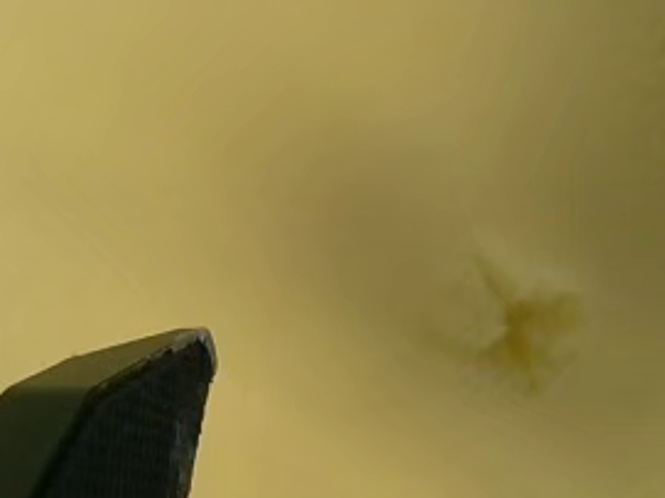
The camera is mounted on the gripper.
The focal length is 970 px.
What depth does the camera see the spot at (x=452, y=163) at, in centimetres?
The depth is 16.2 centimetres.
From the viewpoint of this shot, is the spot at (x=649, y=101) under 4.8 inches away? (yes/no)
no
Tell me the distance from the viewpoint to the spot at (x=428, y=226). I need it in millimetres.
Maybe 163 millimetres.
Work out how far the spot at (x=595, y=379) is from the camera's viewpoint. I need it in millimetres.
I'd say 159 millimetres.
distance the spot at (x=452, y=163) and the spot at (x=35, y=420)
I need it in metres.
Estimated: 0.101 metres.
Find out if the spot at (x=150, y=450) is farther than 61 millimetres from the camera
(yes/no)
yes
